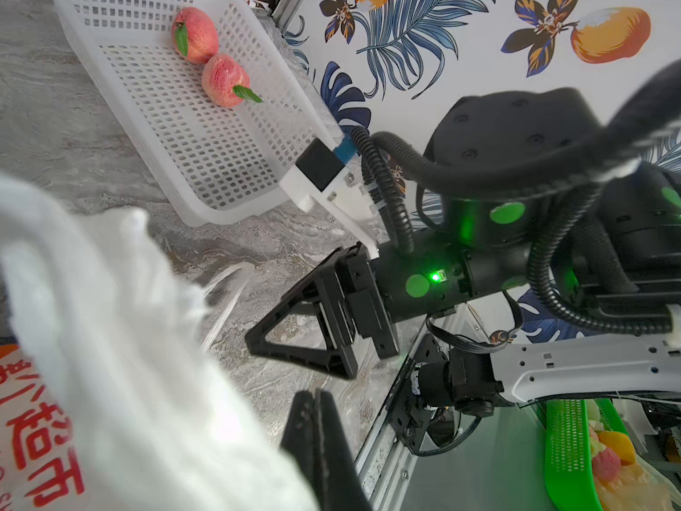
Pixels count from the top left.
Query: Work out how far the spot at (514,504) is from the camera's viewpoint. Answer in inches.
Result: 24.1 in.
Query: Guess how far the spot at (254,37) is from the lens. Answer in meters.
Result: 0.441 m.
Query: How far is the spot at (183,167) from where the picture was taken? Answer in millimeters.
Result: 383 mm.
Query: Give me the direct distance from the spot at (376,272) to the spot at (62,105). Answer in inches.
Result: 15.5 in.
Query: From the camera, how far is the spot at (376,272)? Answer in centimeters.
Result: 20.4 cm.
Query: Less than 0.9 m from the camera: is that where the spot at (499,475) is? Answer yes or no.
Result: Yes.
